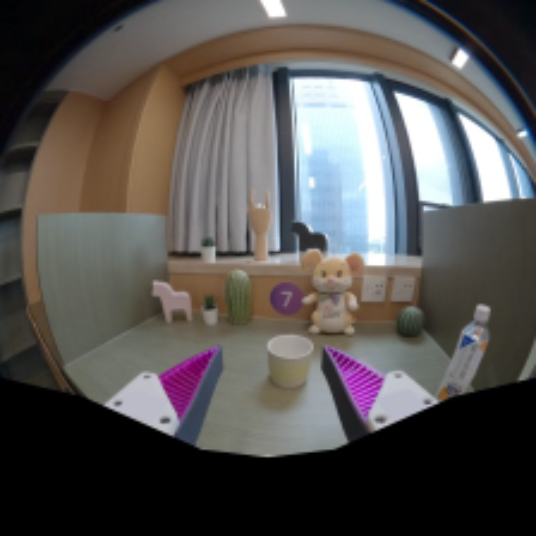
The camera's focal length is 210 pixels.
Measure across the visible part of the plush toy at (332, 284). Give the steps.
Actual span ≈ 21.5 cm
Opposite edges: (332, 259), (332, 331)
Apparent span = 331 - 259 = 72 px
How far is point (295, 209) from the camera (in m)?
1.171
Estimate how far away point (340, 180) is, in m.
1.207
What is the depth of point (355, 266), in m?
0.583
